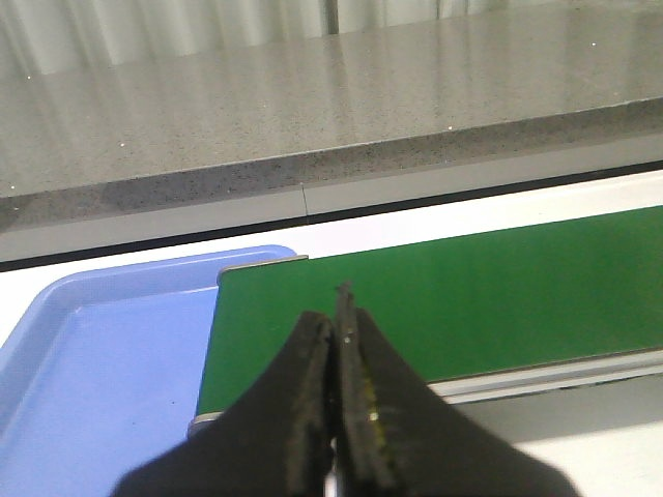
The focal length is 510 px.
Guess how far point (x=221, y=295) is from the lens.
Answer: Point (x=221, y=295) sits about 413 millimetres away.
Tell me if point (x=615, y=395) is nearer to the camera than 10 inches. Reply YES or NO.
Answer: NO
